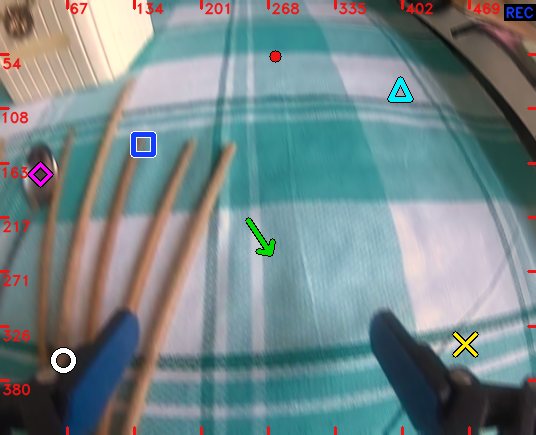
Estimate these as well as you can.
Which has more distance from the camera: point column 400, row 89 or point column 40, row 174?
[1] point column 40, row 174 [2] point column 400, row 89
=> 2
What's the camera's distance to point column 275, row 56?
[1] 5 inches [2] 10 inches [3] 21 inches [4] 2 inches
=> 2
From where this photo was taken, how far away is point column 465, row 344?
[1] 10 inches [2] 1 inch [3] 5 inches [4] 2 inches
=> 3
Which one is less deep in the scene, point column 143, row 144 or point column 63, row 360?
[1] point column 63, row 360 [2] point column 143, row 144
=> 1
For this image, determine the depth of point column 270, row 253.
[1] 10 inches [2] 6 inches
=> 2
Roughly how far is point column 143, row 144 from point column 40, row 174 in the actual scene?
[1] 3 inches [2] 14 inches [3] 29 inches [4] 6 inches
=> 1
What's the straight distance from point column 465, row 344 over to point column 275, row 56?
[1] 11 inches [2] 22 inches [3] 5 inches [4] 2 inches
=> 1
